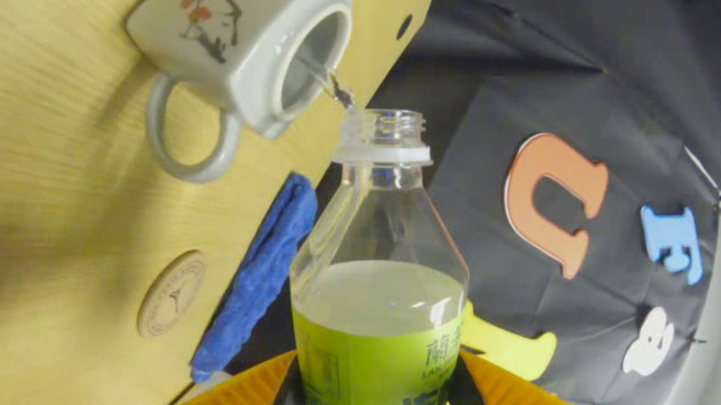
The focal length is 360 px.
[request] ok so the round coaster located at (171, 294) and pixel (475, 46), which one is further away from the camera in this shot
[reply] pixel (475, 46)
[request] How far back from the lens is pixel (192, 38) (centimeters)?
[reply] 8.3 centimeters
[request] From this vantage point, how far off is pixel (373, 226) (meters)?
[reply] 0.103 meters
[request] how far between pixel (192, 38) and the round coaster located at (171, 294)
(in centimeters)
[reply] 26.7 centimeters
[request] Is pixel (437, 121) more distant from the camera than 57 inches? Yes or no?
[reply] no
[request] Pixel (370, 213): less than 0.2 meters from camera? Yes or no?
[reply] yes
